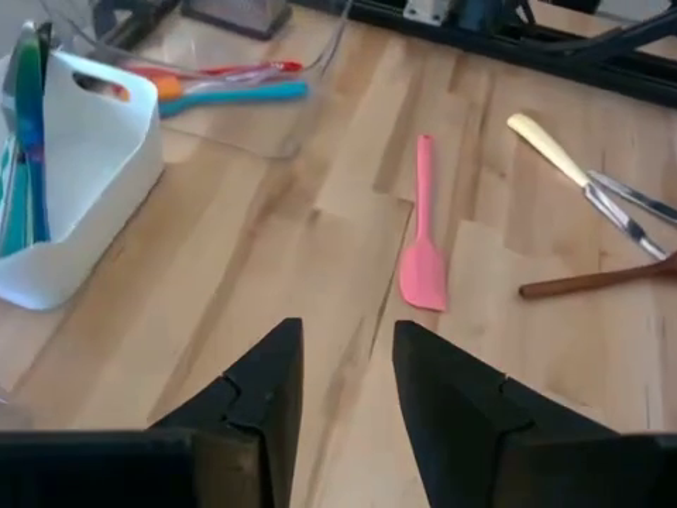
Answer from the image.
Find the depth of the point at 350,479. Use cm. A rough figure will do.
Approx. 30 centimeters
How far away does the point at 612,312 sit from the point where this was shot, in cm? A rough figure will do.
Approx. 40 centimeters
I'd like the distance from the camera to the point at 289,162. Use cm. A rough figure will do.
Approx. 45 centimeters
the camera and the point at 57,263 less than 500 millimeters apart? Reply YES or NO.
YES
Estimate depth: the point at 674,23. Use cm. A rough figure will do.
Approx. 52 centimeters
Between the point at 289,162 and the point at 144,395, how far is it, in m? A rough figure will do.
Approx. 0.25 meters
